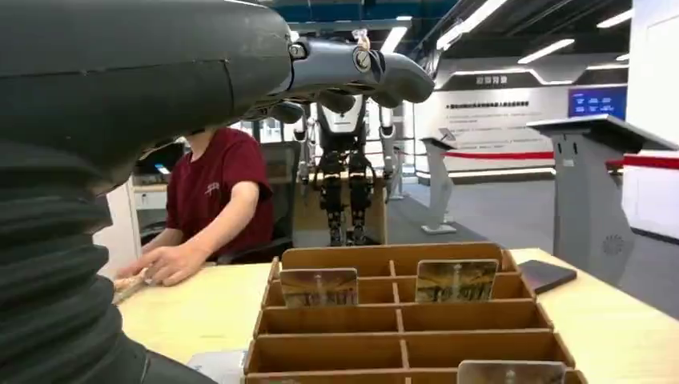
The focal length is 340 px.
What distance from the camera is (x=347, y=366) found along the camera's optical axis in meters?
0.220

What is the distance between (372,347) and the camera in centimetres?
21.8

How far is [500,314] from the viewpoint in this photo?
0.232 m

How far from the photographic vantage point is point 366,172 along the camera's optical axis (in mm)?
2119

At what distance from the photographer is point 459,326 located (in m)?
0.235

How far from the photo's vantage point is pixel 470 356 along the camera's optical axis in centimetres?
21.4

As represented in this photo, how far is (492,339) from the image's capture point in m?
0.212

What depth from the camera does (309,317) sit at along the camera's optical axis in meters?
0.241

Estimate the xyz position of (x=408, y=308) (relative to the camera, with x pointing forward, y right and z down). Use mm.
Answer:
(236, 44, 79)

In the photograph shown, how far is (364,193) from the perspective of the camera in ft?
6.869
